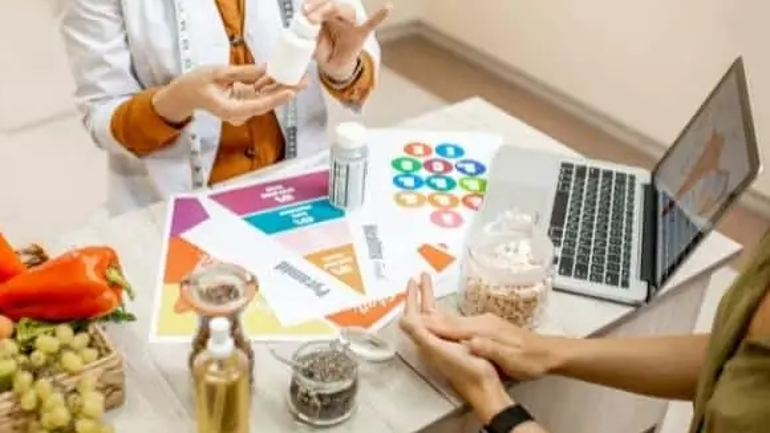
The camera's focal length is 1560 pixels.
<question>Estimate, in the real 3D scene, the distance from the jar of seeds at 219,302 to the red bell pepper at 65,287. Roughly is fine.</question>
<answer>about 17 centimeters</answer>
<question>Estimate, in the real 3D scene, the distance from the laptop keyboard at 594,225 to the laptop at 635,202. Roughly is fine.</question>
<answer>about 9 centimeters</answer>
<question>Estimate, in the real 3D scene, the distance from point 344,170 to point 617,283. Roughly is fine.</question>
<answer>about 34 centimeters</answer>
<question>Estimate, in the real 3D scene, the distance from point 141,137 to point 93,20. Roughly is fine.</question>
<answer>about 16 centimeters</answer>
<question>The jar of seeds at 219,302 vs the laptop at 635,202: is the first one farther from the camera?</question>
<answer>no</answer>
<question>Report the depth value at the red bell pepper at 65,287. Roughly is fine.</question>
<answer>about 158 centimeters</answer>
